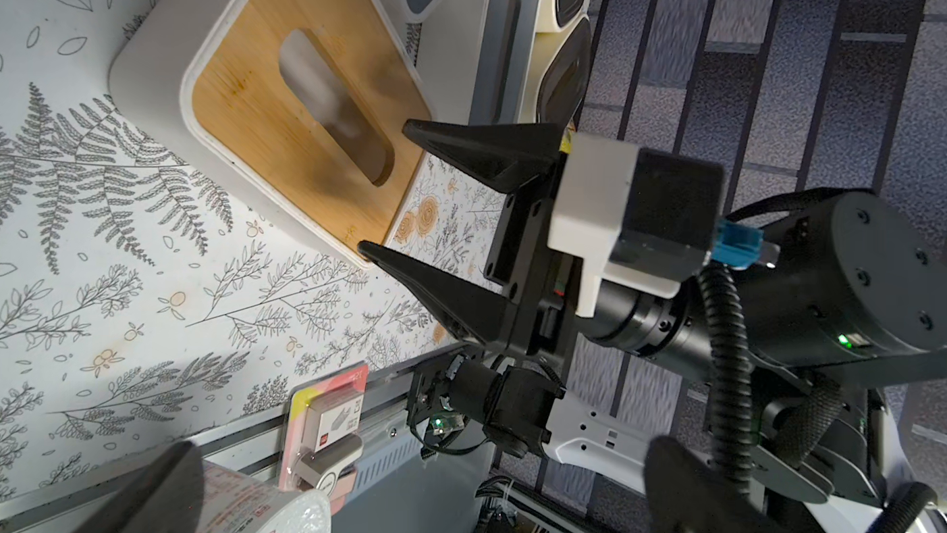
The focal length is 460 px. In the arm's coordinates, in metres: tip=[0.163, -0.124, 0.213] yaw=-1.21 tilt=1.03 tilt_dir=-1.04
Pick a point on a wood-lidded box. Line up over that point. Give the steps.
Wood-lidded box: pixel (295, 92)
Spot straight below the gripper: (25, 246)
Gap right in the picture ≈ 0.107 m
Gap up in the picture ≈ 0.054 m
Picture right, in the arm's axes = (cos(yaw), sin(yaw)) = (cos(-1.21), sin(-1.21)) = (0.353, -0.936)
Picture up, in the arm's axes = (-sin(yaw), cos(yaw)) = (0.936, 0.353)
Move = gap right × picture right + gap up × picture up = 0.107 × (0.353, -0.936) + 0.054 × (0.936, 0.353) = (0.088, -0.081) m
Goal = tip + move = (0.163, -0.124) + (0.088, -0.081) = (0.251, -0.205) m
Distance to move = √(0.088² + (-0.081)²) = 0.120 m
Already lined up (within 0.02 m)? 0.120 ≥ 0.02, so no
